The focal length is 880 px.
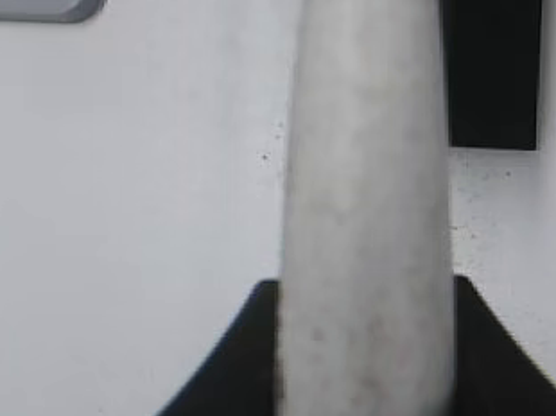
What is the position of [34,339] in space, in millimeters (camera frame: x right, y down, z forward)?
(-91, 50, 350)

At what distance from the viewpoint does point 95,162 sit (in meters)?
0.346

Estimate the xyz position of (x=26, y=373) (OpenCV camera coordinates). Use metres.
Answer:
(-0.094, 0.062, 0.351)

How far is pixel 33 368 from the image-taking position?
0.350 metres

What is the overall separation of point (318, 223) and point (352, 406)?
0.72 inches

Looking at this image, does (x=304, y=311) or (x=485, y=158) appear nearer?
(x=304, y=311)

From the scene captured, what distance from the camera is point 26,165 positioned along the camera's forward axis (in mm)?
353

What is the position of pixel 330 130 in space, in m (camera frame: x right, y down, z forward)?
(0.005, -0.008, 0.088)

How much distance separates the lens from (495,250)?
1.000ft

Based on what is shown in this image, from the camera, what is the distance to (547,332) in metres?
0.300

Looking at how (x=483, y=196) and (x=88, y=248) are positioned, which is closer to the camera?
(x=483, y=196)

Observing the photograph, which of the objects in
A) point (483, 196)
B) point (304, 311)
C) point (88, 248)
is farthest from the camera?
point (88, 248)

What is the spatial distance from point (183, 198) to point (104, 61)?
6.2 cm

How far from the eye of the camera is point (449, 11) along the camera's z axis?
0.305m

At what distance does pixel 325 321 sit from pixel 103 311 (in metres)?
0.266

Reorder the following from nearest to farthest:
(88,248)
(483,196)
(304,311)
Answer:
(304,311) → (483,196) → (88,248)

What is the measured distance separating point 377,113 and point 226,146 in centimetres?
24.8

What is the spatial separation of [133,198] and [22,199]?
0.147ft

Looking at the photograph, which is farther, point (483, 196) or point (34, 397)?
point (34, 397)

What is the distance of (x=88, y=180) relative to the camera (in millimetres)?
346

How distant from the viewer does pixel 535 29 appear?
29.9 centimetres

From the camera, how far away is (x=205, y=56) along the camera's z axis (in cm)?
33.6
